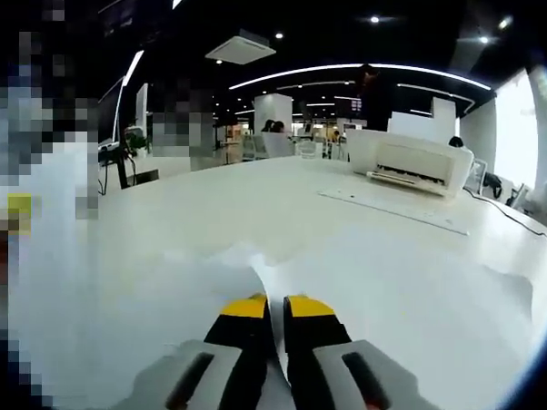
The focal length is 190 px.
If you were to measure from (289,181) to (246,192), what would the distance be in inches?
5.14

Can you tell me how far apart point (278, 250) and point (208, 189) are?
0.899 ft

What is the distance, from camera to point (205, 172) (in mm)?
591

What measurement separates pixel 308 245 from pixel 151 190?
41.5 centimetres

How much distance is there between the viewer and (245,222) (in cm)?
24.3

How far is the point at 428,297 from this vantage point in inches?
4.00

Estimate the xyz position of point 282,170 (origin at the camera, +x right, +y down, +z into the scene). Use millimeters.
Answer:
(28, -114, 613)

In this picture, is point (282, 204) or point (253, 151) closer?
point (282, 204)

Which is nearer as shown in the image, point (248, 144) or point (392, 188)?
point (392, 188)

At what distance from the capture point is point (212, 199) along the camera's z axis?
1.099ft

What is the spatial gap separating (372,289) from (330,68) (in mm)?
4691

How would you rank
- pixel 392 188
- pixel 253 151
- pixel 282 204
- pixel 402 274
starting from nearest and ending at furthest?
pixel 402 274, pixel 282 204, pixel 392 188, pixel 253 151

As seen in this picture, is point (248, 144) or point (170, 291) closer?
point (170, 291)

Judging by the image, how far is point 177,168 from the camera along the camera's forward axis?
181.5cm

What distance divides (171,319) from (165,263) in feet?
0.228

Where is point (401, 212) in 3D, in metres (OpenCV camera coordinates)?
(0.215, 0.012, 0.271)

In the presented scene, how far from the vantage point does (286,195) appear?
0.353 metres

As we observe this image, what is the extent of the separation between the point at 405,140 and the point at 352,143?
0.177 m

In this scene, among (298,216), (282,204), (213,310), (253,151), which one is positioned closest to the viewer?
(213,310)

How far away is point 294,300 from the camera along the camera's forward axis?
9.3 centimetres

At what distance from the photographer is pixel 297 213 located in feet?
0.886

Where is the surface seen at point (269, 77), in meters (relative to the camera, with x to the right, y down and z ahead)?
(-0.118, -3.276, 4.111)

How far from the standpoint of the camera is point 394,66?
7.948 ft
